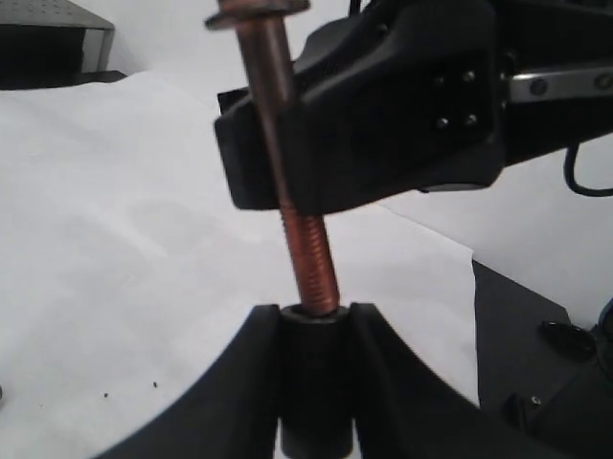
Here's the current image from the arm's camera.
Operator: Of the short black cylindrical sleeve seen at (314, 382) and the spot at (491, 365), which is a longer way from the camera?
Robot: spot at (491, 365)
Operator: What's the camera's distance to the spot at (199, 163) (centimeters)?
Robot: 58.1
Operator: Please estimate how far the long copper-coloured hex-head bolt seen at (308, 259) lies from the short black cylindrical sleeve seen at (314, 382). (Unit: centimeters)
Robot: 2.7
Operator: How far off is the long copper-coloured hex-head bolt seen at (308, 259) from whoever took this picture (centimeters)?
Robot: 10.8
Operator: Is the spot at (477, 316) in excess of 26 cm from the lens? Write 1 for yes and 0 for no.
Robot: 1
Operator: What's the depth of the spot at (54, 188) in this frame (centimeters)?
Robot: 42.6
